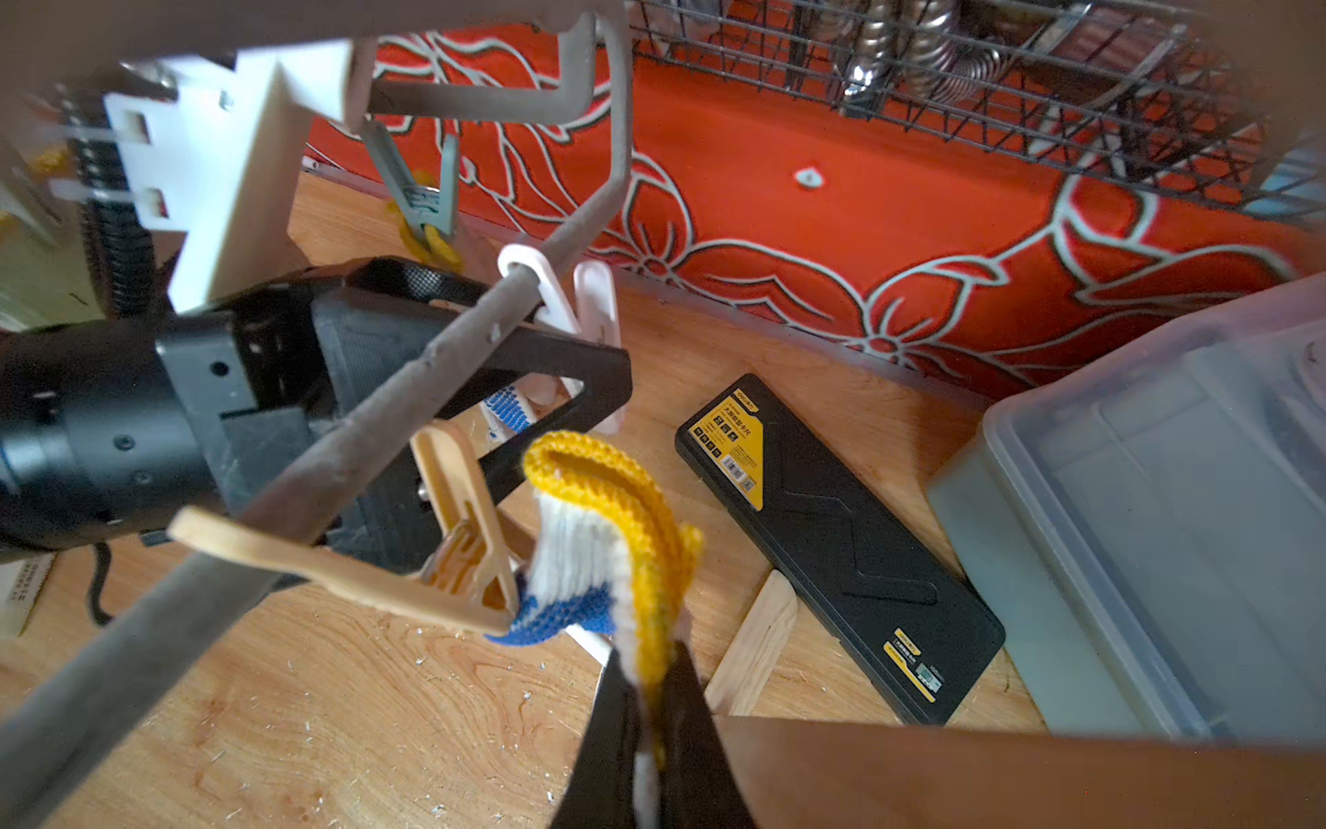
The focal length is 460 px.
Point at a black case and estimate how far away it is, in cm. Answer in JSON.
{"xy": [909, 620], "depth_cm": 31.3}
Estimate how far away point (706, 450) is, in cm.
36.5
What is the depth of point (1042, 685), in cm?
29.9
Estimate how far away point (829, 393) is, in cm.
41.6
